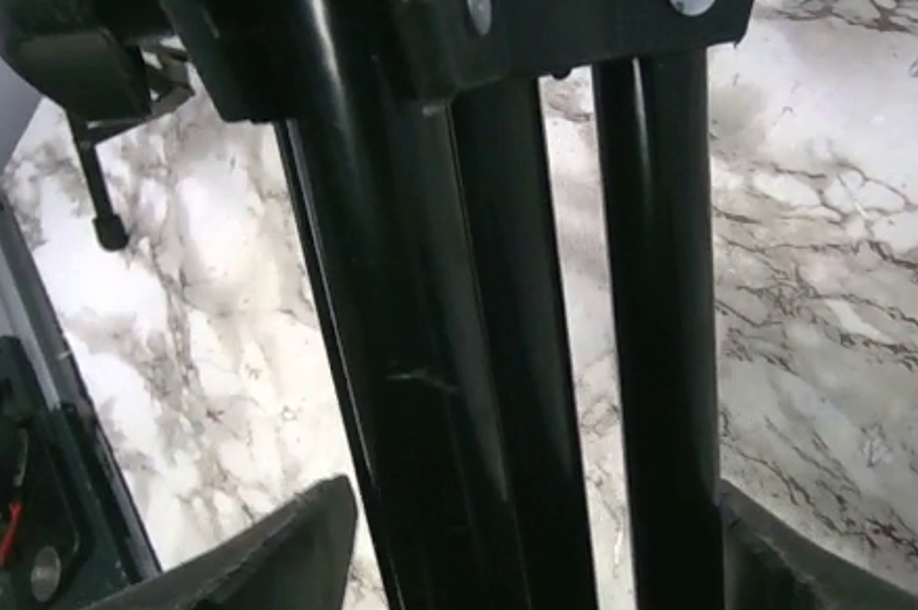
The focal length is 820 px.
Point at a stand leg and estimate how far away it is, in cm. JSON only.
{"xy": [647, 99], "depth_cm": 9.3}
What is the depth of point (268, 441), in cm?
37.8
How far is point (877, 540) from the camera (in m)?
0.222
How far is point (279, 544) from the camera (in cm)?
11.1
